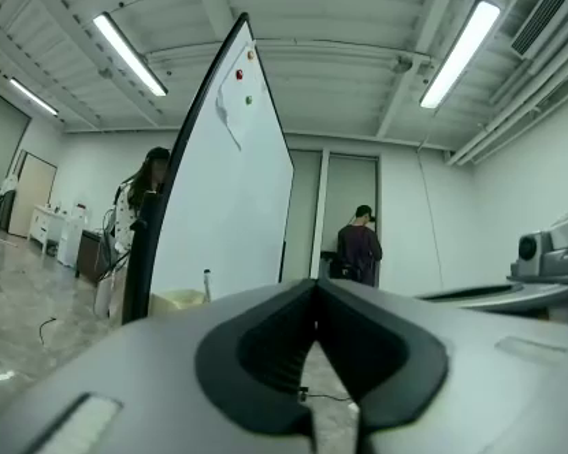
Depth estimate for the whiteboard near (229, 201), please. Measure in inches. 20.6 in
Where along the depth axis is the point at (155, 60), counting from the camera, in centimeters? 159.1 cm
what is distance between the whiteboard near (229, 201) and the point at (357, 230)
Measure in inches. 65.2 in
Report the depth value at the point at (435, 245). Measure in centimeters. 199.8 cm
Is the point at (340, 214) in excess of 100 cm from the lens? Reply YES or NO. YES
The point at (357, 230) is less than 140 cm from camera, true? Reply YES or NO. NO
